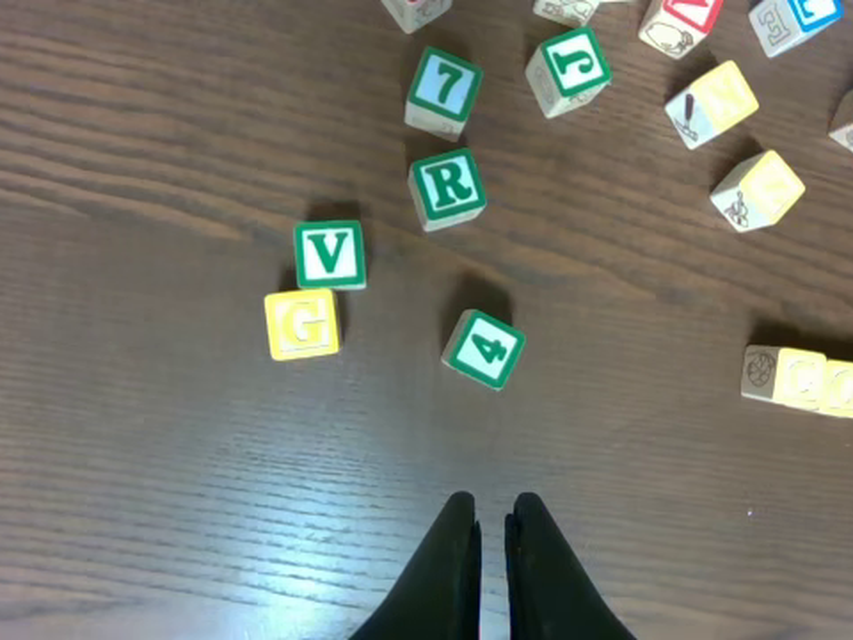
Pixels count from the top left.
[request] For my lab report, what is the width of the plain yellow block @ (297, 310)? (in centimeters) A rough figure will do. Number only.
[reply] 3
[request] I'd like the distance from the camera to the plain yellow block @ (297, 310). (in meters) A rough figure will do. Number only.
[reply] 0.26
